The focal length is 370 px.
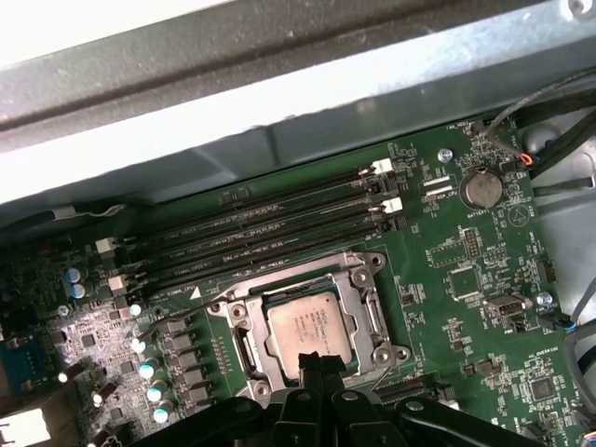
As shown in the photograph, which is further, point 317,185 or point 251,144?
point 317,185

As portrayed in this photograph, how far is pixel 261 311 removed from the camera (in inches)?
7.84

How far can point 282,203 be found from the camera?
202 millimetres

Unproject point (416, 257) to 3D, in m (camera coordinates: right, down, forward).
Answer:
(0.067, 0.016, 0.207)

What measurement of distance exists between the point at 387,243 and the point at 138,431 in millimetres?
179

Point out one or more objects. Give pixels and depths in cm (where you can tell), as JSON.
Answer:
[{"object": "cpu cover", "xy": [304, 286], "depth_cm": 20.4}, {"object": "thin wire lever", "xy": [380, 378]}]

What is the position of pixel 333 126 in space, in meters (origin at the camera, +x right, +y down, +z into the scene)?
(0.013, -0.036, 0.131)

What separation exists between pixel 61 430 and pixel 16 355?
4.8 cm

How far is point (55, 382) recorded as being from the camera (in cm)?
20.3

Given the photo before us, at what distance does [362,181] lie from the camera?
0.20 metres

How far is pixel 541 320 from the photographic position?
20.8 cm

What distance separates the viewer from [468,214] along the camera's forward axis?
20.7cm

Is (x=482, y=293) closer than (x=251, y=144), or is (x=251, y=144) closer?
(x=251, y=144)

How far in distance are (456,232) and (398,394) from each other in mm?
98

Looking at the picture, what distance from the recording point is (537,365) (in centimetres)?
21.2

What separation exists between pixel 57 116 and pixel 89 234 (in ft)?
0.56

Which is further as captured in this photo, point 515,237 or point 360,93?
point 515,237

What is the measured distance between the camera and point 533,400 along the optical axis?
0.21 m
